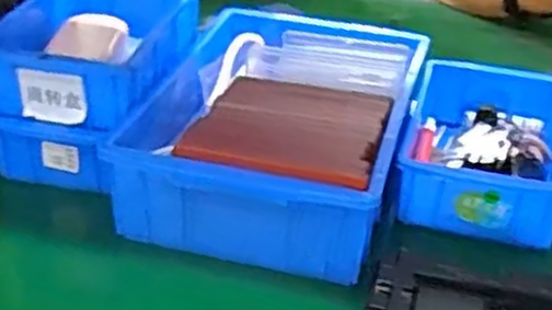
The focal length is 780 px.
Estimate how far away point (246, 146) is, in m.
0.637
